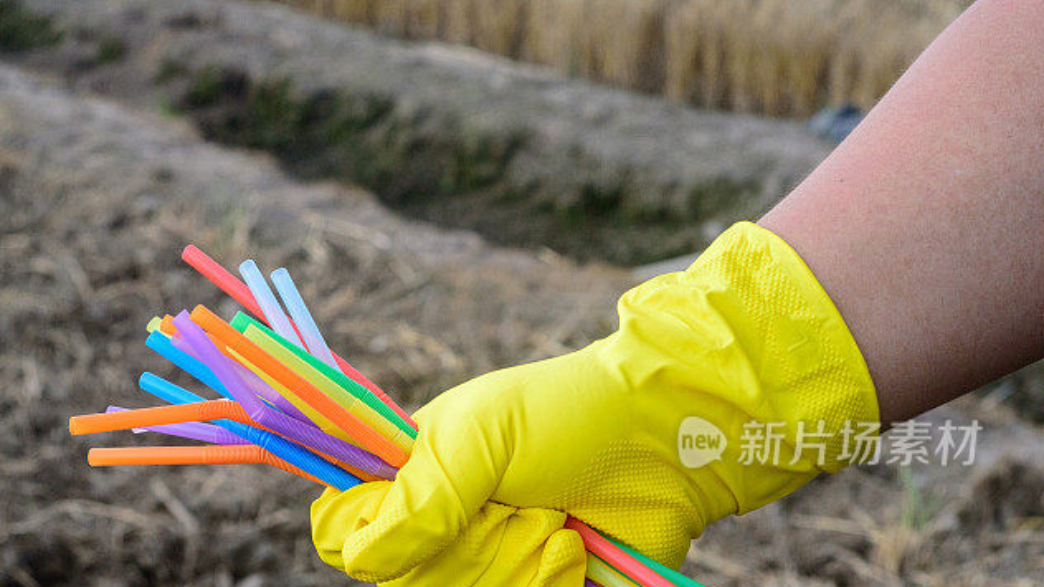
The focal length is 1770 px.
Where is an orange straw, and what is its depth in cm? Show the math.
Pixel: (194, 457)
Endpoints: (90, 453), (322, 482)
Apparent size = √((322 − 90)² + (482 − 453)²) = 234 px
Actual size ≈ 7.1 cm
Distance from the camera = focal length × actual size ÷ apparent size = 1770 × 7.1 ÷ 234 = 53.7 cm
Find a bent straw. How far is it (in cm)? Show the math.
Pixel: (217, 412)
Endpoints: (71, 419), (359, 482)
Apparent size = √((359 − 71)² + (482 − 419)²) = 295 px
Actual size ≈ 8.7 cm
Distance from the camera = focal length × actual size ÷ apparent size = 1770 × 8.7 ÷ 295 = 52.2 cm
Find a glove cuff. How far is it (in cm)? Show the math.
Pixel: (757, 367)
Endpoints: (711, 245), (803, 483)
Apparent size = √((803 − 711)² + (483 − 245)²) = 255 px
Actual size ≈ 7.5 cm
Distance from the camera = focal length × actual size ÷ apparent size = 1770 × 7.5 ÷ 255 = 52.1 cm
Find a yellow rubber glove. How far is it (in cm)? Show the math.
Pixel: (610, 447)
Endpoints: (367, 581), (838, 313)
Apparent size = √((838 − 367)² + (581 − 313)²) = 542 px
Actual size ≈ 16.0 cm
Distance from the camera = focal length × actual size ÷ apparent size = 1770 × 16.0 ÷ 542 = 52.3 cm
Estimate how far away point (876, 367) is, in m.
0.51
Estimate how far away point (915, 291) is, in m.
0.50
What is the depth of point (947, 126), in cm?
49.5
